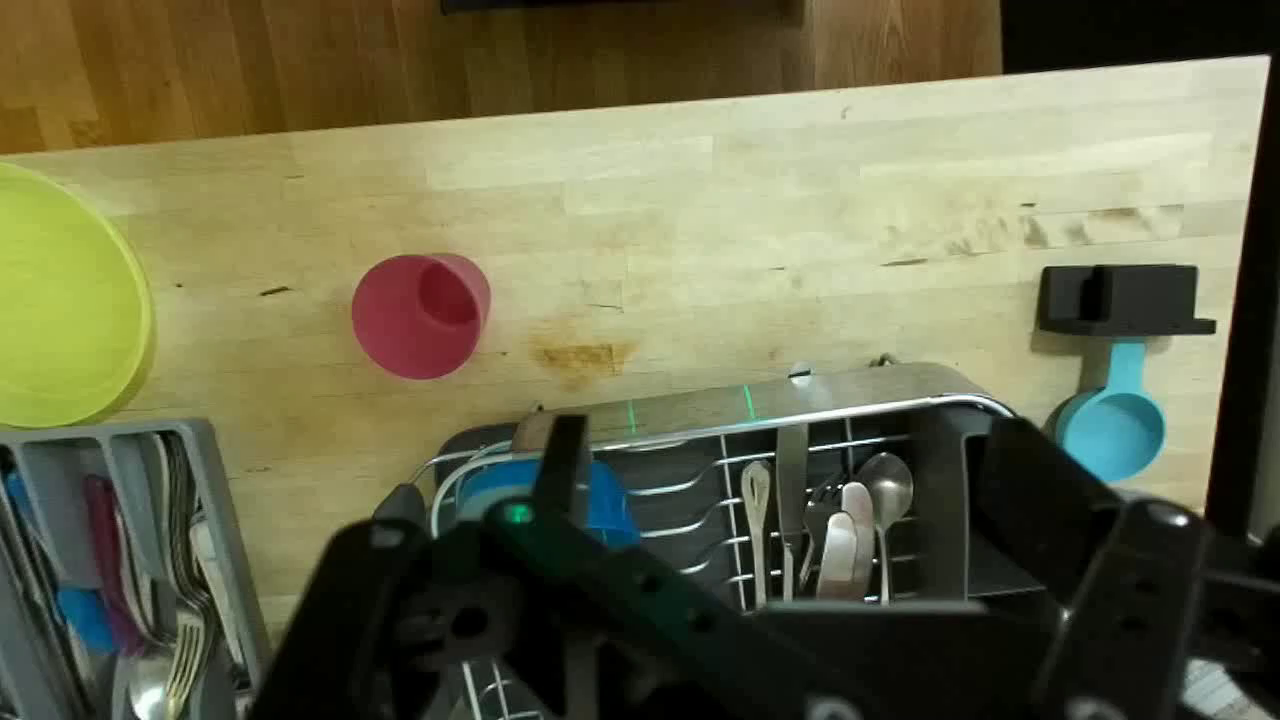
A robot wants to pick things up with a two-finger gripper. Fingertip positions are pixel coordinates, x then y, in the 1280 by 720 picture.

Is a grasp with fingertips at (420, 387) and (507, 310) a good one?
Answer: No

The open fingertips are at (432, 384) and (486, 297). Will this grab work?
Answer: No

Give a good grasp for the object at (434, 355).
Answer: [[373, 259], [490, 347]]

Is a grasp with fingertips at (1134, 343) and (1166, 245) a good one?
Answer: Yes

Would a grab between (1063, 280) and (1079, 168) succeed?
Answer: No

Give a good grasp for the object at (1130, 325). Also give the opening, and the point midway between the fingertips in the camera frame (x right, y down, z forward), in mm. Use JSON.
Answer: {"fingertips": [[1112, 341], [1127, 248]], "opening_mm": 66, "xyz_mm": [331, -47, 512]}

